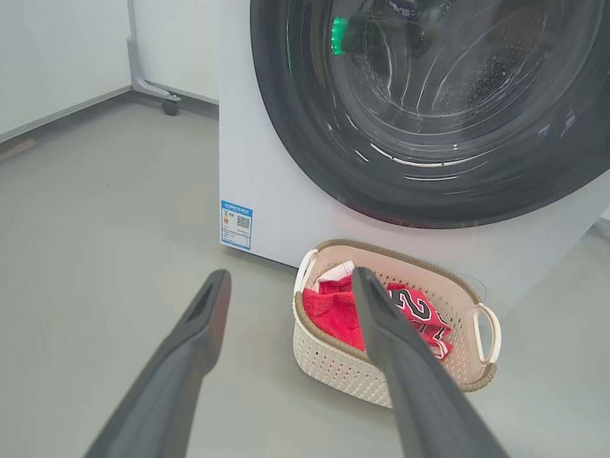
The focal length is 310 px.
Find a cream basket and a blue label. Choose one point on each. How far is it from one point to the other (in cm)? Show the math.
Cream basket: pixel (336, 369), depth ~ 45.9 cm
Blue label: pixel (237, 224), depth ~ 62.4 cm
Gap in the image plane ~ 28.4 cm
Depth gap = 62.4 - 45.9 = 16.5 cm
Distance = sqrt(gap in the image plane**2 + depth gap**2) = sqrt(28.4**2 + 16.5**2) = 32.8 cm
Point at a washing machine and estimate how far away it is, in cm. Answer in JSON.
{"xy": [260, 190], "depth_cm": 56.2}
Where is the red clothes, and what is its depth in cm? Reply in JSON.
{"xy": [330, 317], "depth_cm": 49.1}
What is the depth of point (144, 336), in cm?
47.6
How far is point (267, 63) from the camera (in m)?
0.418
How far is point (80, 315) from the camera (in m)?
0.470
